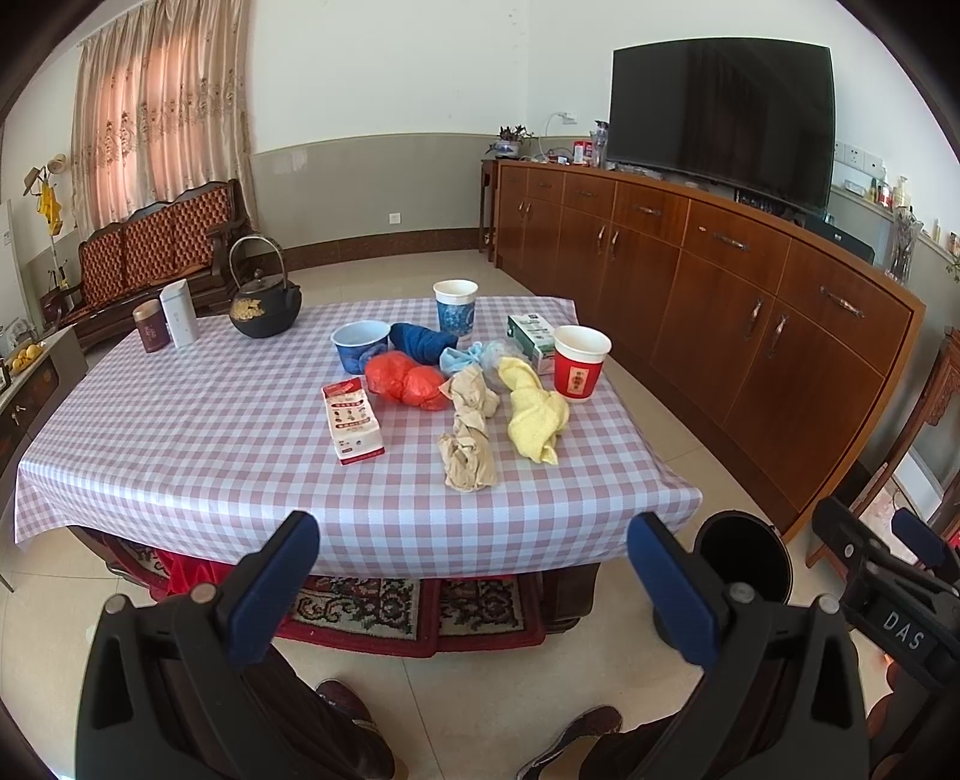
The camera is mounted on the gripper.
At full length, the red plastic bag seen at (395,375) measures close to 0.092 meters.
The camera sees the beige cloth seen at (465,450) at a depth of 0.342 meters.
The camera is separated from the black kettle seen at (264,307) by 0.553 meters.
